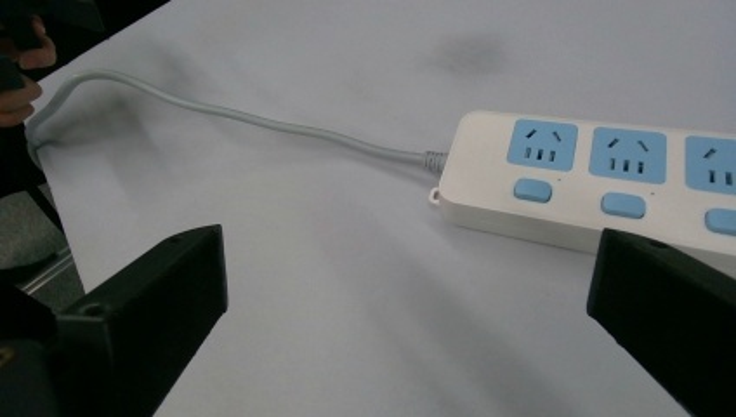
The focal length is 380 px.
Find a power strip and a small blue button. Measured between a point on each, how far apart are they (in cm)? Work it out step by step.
Power strip: pixel (551, 178), depth ~ 20.1 cm
Small blue button: pixel (620, 204), depth ~ 18.4 cm
Gap in the image plane ~ 2.9 cm
Depth gap = 20.1 - 18.4 = 1.7 cm
Straight-line distance = sqrt(gap in the image plane**2 + depth gap**2) = sqrt(2.9**2 + 1.7**2) = 3.4 cm
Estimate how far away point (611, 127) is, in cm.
20.8
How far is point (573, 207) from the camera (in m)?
0.19
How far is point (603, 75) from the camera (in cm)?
26.3
